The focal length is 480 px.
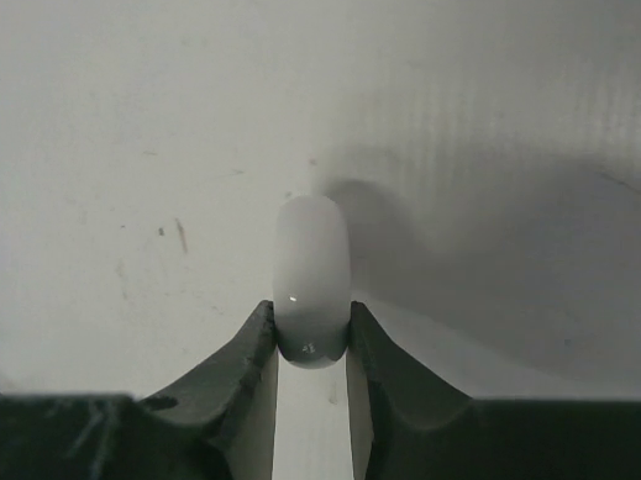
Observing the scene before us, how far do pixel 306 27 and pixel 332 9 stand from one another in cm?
1.1

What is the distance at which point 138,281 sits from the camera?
0.828ft

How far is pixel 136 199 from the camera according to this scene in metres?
0.235

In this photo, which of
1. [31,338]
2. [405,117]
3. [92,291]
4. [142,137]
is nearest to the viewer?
[405,117]

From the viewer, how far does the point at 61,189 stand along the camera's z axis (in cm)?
28.9

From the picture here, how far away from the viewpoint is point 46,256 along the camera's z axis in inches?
13.02

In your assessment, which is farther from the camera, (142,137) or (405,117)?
(142,137)

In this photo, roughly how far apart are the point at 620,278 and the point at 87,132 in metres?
0.248

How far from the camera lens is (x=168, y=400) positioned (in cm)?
7.4

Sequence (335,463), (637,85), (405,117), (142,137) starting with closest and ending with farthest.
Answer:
(637,85), (405,117), (335,463), (142,137)

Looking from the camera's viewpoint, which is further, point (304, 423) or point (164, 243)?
point (164, 243)

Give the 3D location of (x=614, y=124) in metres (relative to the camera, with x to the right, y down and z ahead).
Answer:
(0.062, -0.025, 0.102)

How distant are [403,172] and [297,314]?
52mm

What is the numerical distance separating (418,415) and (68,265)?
0.301 meters

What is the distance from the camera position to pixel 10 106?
31.0 centimetres

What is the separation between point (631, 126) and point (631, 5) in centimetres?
2.3

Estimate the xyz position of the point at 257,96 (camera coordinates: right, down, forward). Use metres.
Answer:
(-0.022, -0.050, 0.168)

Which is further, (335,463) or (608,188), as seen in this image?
(335,463)

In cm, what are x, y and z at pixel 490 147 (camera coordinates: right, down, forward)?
(4.2, -2.3, 12.0)

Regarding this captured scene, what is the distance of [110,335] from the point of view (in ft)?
0.953

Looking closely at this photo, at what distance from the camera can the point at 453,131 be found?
0.410ft

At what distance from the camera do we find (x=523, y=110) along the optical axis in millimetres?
113
